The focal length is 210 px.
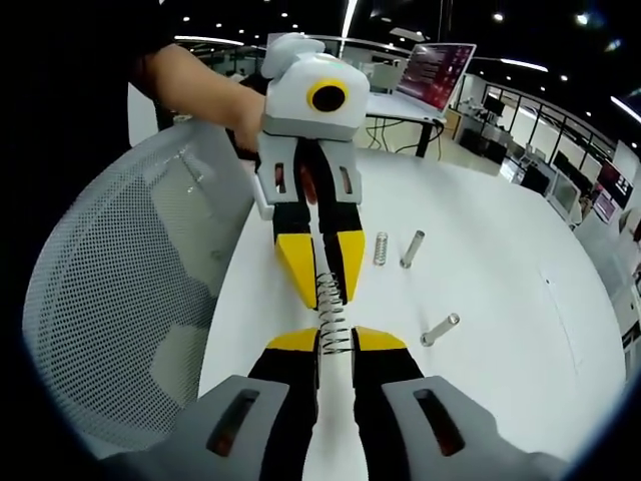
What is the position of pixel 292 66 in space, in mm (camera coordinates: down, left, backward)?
(-108, 23, -101)

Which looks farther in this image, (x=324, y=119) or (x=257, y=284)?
(x=257, y=284)

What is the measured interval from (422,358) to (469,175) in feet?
2.073

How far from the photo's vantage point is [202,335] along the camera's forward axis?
201 millimetres

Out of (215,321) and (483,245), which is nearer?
(215,321)

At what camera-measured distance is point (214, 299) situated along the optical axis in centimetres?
23.5

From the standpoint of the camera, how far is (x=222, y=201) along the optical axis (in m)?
0.285

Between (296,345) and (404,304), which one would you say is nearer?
(296,345)

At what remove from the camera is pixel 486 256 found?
302 mm

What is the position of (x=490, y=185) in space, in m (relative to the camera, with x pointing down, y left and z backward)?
(-0.174, -0.546, -0.552)

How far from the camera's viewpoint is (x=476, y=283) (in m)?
0.258

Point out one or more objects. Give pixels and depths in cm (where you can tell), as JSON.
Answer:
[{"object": "loose spring", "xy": [381, 250], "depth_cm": 28.2}, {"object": "pin", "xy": [412, 250], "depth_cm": 25.1}, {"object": "mesh chair", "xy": [109, 301]}]

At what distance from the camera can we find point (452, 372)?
16.6 cm

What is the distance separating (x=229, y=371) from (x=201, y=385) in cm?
3.5

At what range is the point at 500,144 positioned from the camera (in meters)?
3.345

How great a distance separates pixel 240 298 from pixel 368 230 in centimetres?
20.3

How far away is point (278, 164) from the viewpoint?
0.144 metres

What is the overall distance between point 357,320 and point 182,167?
11.03 inches
